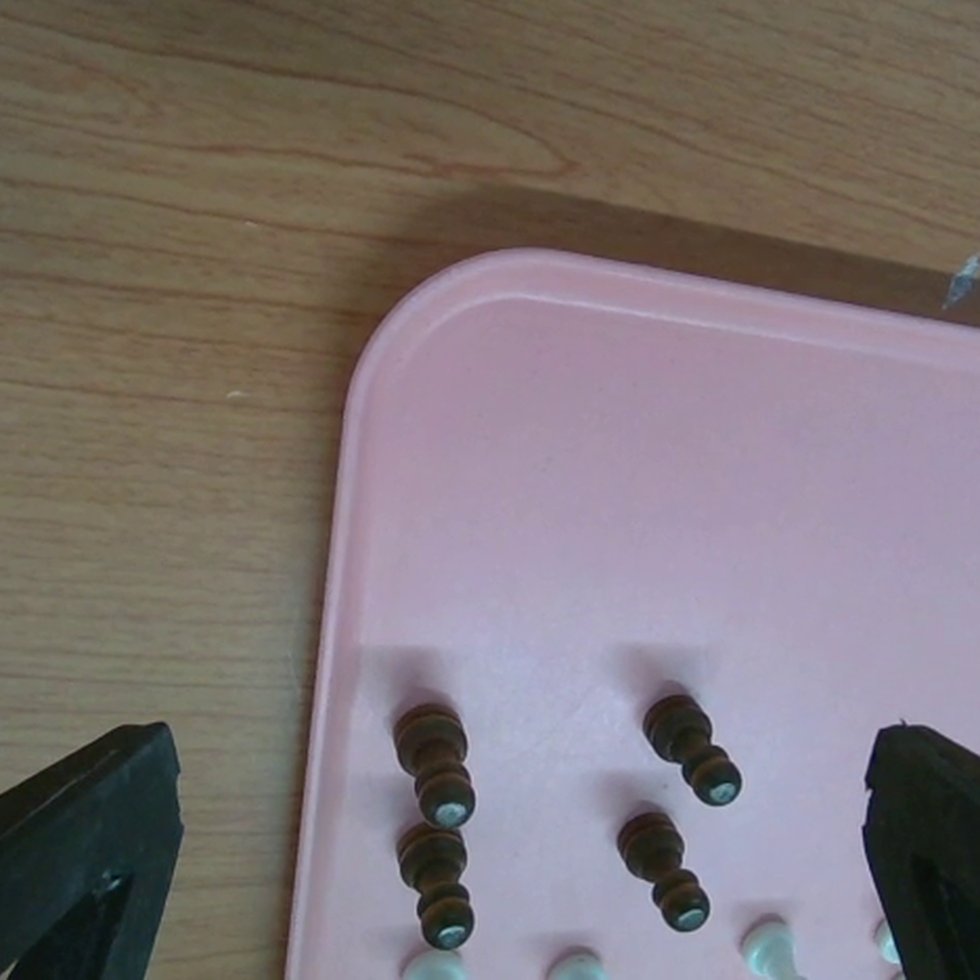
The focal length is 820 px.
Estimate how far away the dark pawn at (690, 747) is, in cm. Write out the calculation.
Actual size ≈ 2.7 cm
Opposite edges: (661, 703), (727, 802)
Size in pixels = √((727 - 661)² + (802 - 703)²) = 119 px
Depth = focal length · actual size / size in pixels = 820 · 2.7 / 119 = 18.6 cm
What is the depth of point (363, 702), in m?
0.178
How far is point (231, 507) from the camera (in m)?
0.161
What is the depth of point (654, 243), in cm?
16.7
